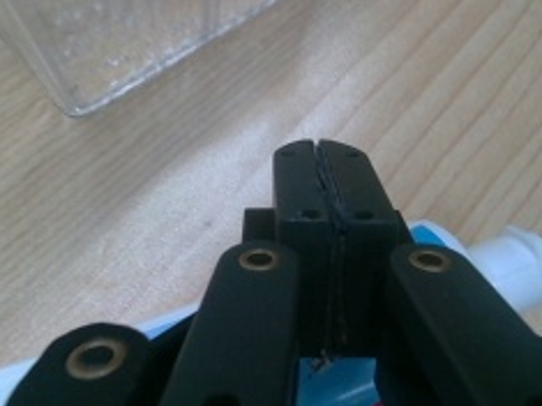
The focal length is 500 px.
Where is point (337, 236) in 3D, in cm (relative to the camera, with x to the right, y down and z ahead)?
(1.1, 0.6, 8.4)

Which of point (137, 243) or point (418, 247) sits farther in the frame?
point (137, 243)

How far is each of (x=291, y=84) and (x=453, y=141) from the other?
52 mm

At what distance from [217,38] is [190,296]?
79 millimetres

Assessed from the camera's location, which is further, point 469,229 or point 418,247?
point 469,229

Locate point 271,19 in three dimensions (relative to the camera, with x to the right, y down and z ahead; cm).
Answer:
(0.0, -5.9, 15.9)

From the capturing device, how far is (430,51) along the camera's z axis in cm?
16.0

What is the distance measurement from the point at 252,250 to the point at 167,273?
0.056m

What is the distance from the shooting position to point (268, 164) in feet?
0.465

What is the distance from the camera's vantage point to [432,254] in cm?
7.7

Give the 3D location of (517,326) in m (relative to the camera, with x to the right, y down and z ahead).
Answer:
(0.031, 0.015, 0.061)

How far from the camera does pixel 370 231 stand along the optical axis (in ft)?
0.271

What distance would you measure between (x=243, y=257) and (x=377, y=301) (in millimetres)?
25

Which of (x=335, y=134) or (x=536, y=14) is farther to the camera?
(x=536, y=14)

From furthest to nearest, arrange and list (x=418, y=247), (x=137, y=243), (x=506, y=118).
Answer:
(x=506, y=118) → (x=137, y=243) → (x=418, y=247)

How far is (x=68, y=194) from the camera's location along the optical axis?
0.133m

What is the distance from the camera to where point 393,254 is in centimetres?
7.8

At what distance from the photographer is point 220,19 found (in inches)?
5.87

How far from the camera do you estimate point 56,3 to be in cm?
10.5

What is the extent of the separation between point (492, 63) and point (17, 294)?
0.155 meters

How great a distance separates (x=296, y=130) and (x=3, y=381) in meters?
0.095

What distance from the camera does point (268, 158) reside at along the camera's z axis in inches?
5.60

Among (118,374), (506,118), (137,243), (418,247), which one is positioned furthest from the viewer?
(506,118)
